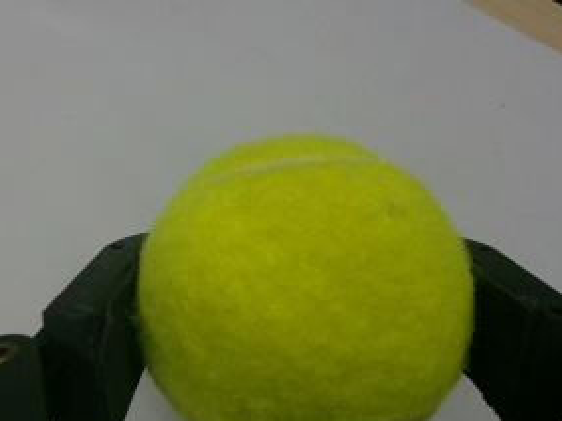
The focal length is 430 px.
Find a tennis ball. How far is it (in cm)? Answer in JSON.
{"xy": [303, 281], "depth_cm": 6.6}
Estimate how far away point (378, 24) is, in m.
0.260
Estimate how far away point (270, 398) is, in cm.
6.5
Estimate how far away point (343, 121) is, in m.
0.221
